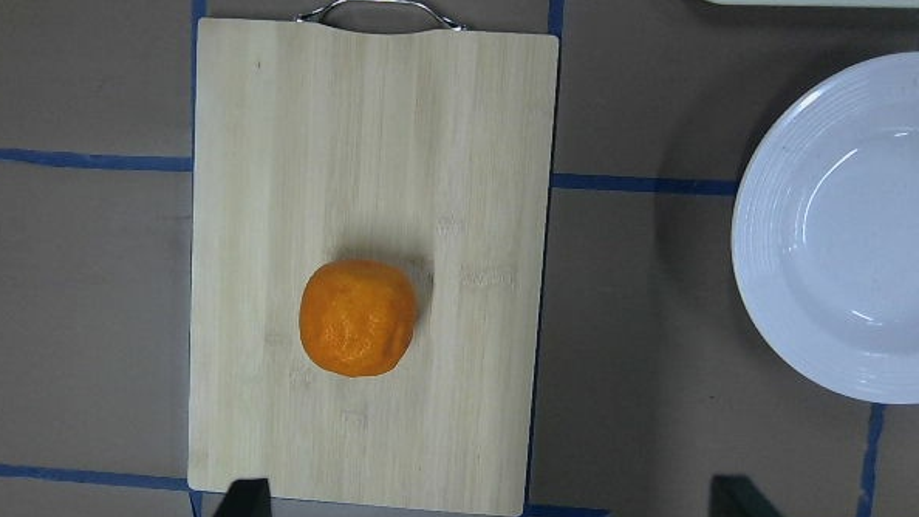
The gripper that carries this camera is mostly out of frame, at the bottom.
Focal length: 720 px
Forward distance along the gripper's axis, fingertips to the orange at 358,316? I'd say 0.274 m.
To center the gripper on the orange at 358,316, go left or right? Easy: left.
